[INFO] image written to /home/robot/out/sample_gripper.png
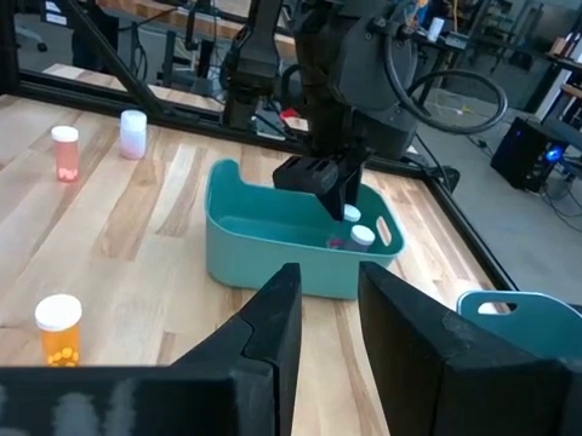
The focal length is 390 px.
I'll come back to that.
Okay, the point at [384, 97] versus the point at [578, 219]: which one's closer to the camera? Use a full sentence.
Between the point at [384, 97] and the point at [578, 219], the one that comes first in depth is the point at [384, 97].
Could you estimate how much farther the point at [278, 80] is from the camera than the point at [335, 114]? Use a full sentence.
The point at [278, 80] is more remote from the camera than the point at [335, 114] by 10.9 inches.
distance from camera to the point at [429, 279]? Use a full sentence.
The distance between the lens and the point at [429, 279] is 19.0 inches.
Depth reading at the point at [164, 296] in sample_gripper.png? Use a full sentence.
The estimated depth of the point at [164, 296] in sample_gripper.png from the camera is 14.4 inches.
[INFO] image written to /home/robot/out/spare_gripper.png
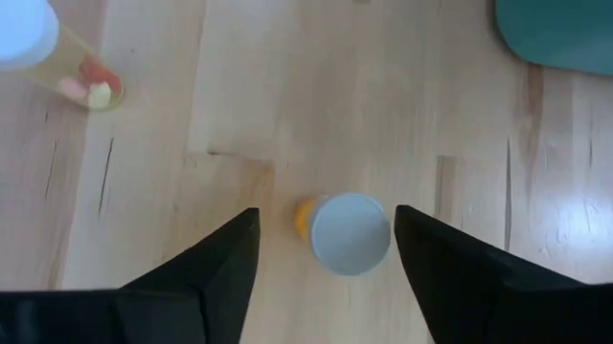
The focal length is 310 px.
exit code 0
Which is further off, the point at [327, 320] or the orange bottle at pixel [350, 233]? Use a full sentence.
Between the point at [327, 320] and the orange bottle at pixel [350, 233], the greater distance from the camera belongs to the point at [327, 320].
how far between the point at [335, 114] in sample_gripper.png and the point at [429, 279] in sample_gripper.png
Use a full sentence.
The real-world distance between the point at [335, 114] in sample_gripper.png and the point at [429, 279] in sample_gripper.png is approximately 9.8 inches.
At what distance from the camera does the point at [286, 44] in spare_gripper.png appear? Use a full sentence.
Measured from the camera, the point at [286, 44] in spare_gripper.png is 6.1 inches away.
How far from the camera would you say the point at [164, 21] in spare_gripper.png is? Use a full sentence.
Measured from the camera, the point at [164, 21] in spare_gripper.png is 5.7 inches away.
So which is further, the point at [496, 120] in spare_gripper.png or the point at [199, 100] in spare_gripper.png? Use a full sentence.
In terms of distance to the camera, between the point at [496, 120] in spare_gripper.png and the point at [199, 100] in spare_gripper.png the larger belongs to the point at [496, 120] in spare_gripper.png.
